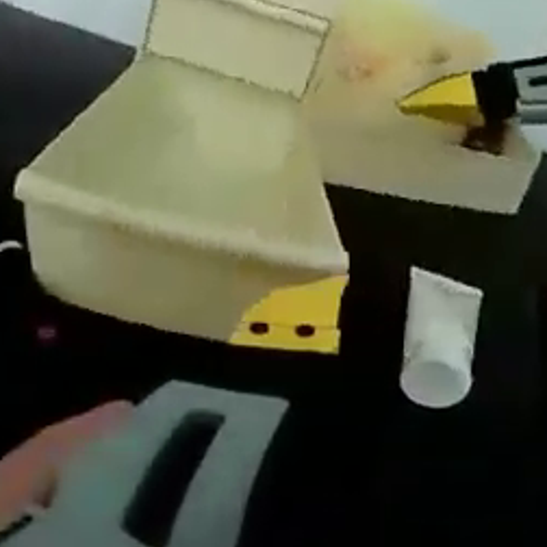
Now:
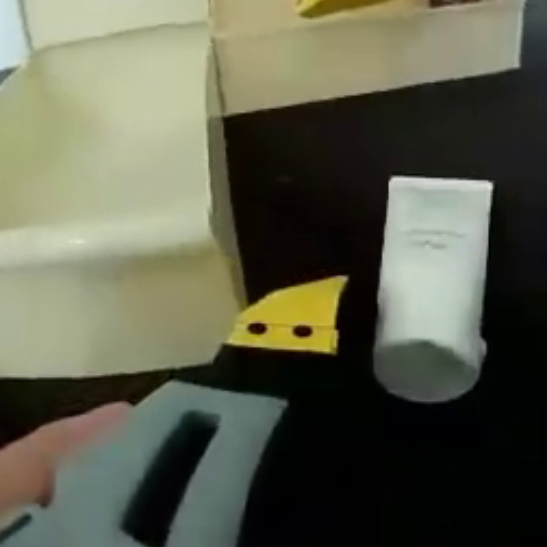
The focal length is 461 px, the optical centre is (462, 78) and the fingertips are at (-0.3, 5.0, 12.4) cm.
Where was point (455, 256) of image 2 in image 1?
[467, 320]
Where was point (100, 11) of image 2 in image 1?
[219, 52]
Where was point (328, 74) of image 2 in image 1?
[373, 171]
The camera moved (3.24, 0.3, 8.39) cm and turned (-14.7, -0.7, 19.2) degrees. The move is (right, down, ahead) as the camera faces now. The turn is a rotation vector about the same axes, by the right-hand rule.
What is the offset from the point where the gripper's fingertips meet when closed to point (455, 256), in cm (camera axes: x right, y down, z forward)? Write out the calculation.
Same point in image 1: (467, 320)
Lens distortion: too large to triangulate
Depth ~ 11.9 cm
Right of the camera ~ -0.2 cm
Down from the camera ~ 4.8 cm
From the fingertips = (right, down, depth) - fingertips = (-0.2, 4.8, 11.9) - (-0.3, 5.0, 12.4) = (0.1, -0.2, -0.5) cm
Between the fingers? yes
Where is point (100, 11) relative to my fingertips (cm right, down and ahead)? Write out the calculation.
Same point in image 1: (219, 52)
Lens distortion: too large to triangulate
Depth ~ 20.2 cm
Right of the camera ~ -20.8 cm
Down from the camera ~ -3.8 cm
From the fingertips = (right, down, depth) - fingertips = (-20.8, -3.8, 20.2) - (-0.3, 5.0, 12.4) = (-20.5, -8.8, 7.8) cm
Between the fingers? no
